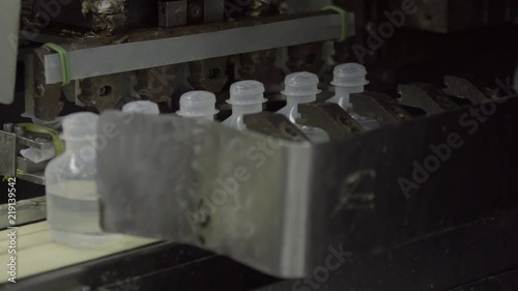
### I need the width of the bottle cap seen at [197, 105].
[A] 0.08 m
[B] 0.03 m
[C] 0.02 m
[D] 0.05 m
B

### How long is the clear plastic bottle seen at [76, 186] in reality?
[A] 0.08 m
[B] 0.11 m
B

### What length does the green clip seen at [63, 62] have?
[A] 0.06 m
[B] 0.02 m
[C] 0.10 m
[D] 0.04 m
D

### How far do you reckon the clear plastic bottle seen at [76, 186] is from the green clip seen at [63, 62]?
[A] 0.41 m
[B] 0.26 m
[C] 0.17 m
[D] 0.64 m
C

